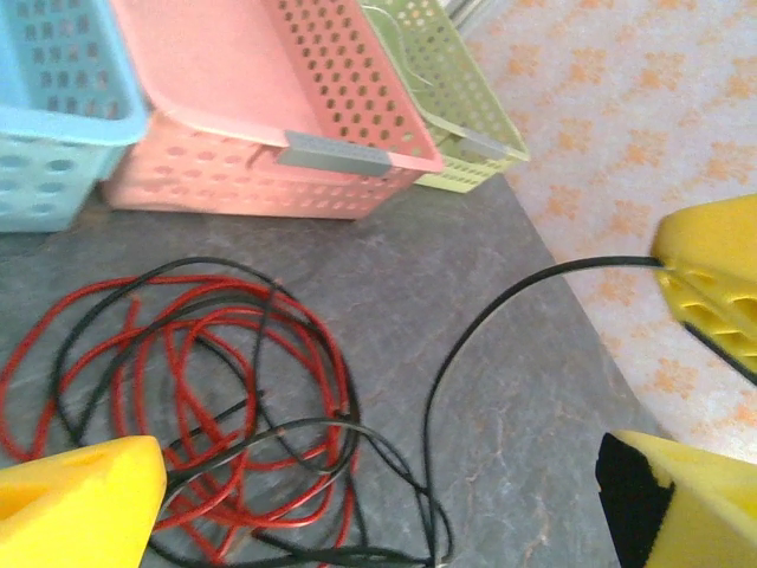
If the blue basket at (45,50) were pushed directly toward the centre of the photo, which way would it move in the image, right or left? right
Which side of the blue basket at (45,50) would you tap to send it away from the middle of the picture, left or right? right
